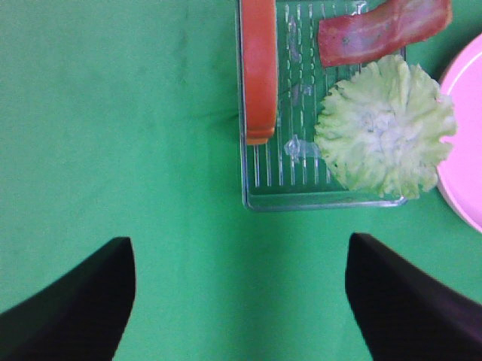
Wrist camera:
<question>Turning the image 90 degrees clockwise, in which half would the pink plate located at <461, 172> land, top or bottom?
[A] top [B] bottom</question>
<answer>B</answer>
<question>If a perception system reported the pink bacon strip's side relative to the gripper in the camera view with left and right swapped by a bug, which side would it report, left or right?
[A] right [B] left</question>
<answer>B</answer>
